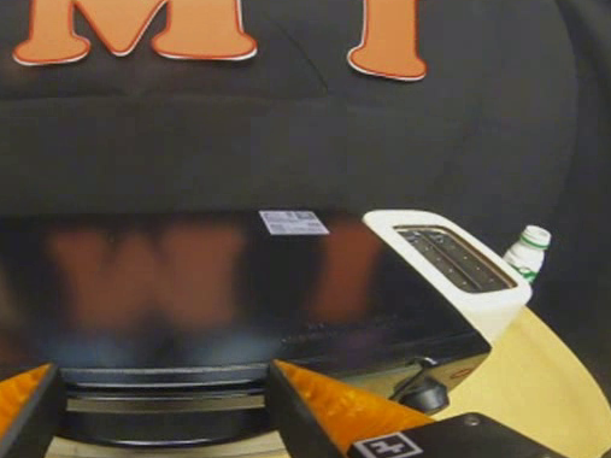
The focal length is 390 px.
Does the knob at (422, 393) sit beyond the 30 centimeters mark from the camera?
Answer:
no
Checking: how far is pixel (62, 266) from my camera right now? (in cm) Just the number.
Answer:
21.3
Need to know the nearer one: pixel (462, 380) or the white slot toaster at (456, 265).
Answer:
pixel (462, 380)
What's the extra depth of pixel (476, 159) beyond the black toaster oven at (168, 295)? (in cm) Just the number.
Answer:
48.1
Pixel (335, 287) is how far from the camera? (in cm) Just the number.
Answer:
24.5
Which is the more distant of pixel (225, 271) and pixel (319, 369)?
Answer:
pixel (225, 271)
